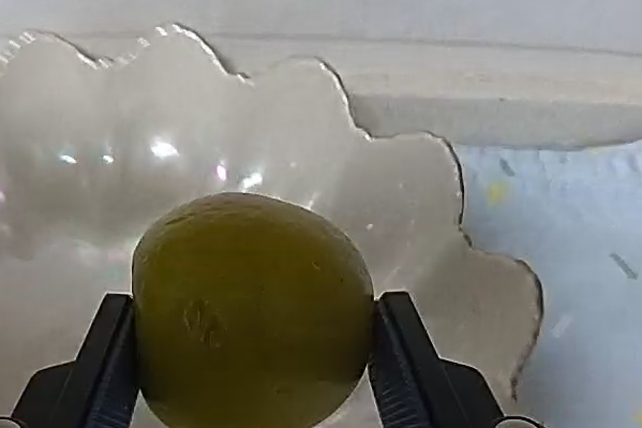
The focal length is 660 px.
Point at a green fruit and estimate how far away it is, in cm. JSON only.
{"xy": [254, 304], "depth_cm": 10.3}
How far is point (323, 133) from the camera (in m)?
0.254
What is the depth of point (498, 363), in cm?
17.7
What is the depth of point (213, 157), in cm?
27.1
